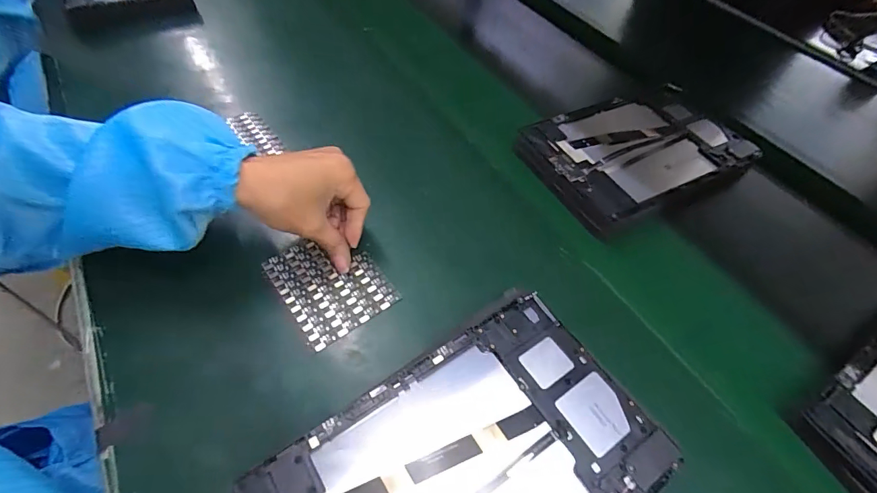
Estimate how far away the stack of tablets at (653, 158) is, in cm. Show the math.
Endpoints: (514, 146), (761, 155)
Actual span ≈ 27.3 cm
Span in the image = √((761 − 514)² + (155 − 146)²) = 247 px
Focal length ≈ 410 px
Distance from the camera = focal length × actual span / span in the image = 410 × 27.3 / 247 = 45.3 cm
